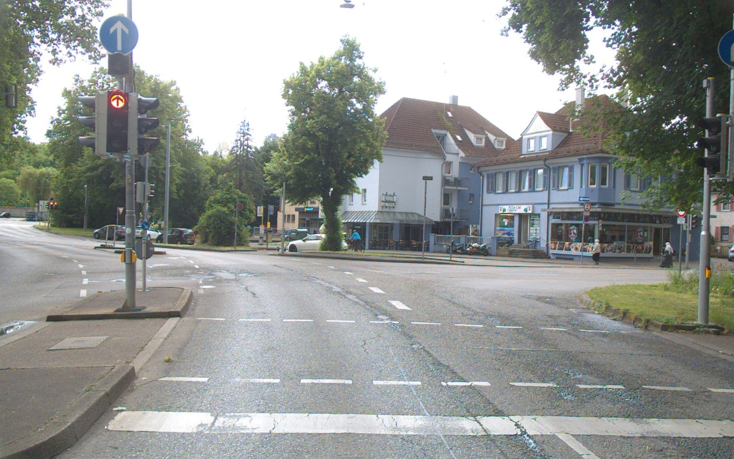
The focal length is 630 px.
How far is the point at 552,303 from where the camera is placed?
14491mm

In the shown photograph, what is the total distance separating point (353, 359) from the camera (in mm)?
7424

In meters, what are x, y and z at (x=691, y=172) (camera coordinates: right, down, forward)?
(7.33, -1.23, 14.19)

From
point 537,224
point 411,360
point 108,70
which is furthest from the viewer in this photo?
point 537,224

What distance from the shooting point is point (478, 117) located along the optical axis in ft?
218

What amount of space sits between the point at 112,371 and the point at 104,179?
70.9 meters

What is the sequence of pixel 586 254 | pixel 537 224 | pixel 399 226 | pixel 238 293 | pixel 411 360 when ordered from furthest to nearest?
1. pixel 399 226
2. pixel 537 224
3. pixel 586 254
4. pixel 238 293
5. pixel 411 360

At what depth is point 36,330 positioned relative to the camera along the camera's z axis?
30.2ft

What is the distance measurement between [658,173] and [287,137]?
22.4 metres

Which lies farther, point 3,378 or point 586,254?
point 586,254

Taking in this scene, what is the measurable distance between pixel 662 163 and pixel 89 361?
1239 cm

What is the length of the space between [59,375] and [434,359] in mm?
3976

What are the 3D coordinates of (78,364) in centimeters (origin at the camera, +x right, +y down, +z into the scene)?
(-307, 137, 677)

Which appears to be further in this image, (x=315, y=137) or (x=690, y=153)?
(x=315, y=137)

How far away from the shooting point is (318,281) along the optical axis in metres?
18.0

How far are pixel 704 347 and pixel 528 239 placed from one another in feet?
135

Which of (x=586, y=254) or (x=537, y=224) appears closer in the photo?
(x=586, y=254)

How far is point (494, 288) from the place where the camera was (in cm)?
1803

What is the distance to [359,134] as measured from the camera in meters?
34.1

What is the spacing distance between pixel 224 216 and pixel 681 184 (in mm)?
33428

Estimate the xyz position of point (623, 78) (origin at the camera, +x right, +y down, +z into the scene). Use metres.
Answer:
(6.76, -3.80, 16.55)

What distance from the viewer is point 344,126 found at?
1440 inches

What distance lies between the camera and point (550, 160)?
47.3 meters
